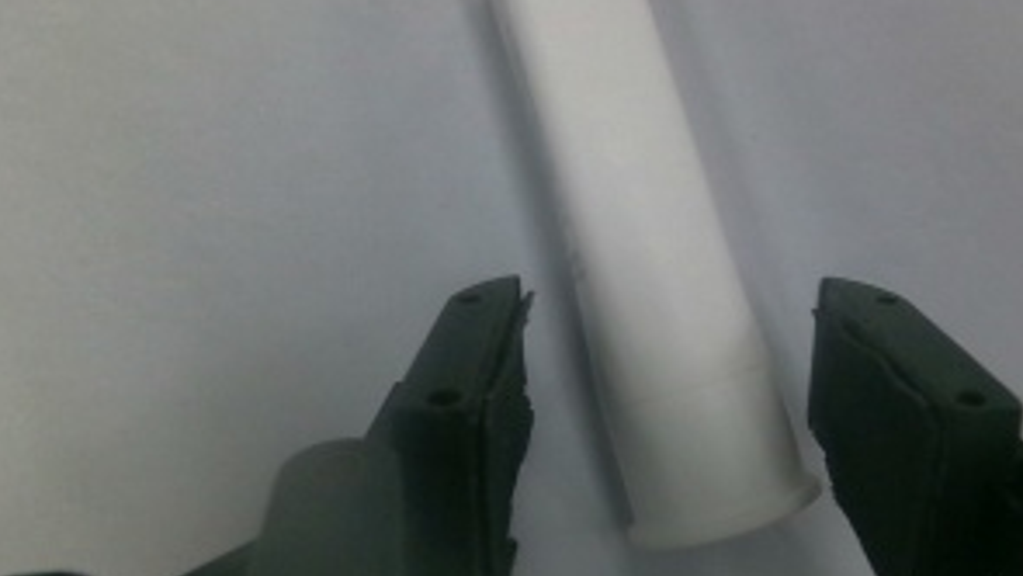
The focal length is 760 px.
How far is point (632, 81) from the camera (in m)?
0.102
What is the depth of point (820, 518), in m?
0.120
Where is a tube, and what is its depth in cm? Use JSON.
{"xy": [643, 223], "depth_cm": 9.9}
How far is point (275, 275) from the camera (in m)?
0.114
